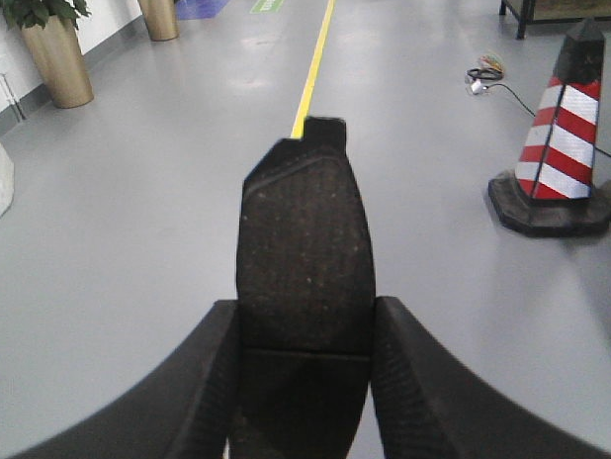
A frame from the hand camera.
Question: Guess how far pixel <485, 113> is from the lens. A rough figure will do.
Answer: The camera is 2.4 metres from pixel <485, 113>.

Question: Pixel <89, 163> — depth? A rough figure will do.
Answer: 2.4 metres or so.

Question: Report the depth value at pixel <10, 399>. A rough figure will do.
Answer: 1.3 metres.

Question: Figure out whether pixel <231, 213> or pixel <533, 263> is nearer the camera.
Answer: Pixel <533, 263> is closer.

Question: Need depth of pixel <90, 185> from the camera. A rough figure will do.
Answer: Somewhere near 2.2 metres.

Question: From the camera, how far is pixel <438, 167>? A rough figure will do.
Answer: 2.1 metres from the camera.

Question: Distance, pixel <89, 163> to pixel <231, 213>? A rough figure will do.
Answer: 0.9 metres or so.

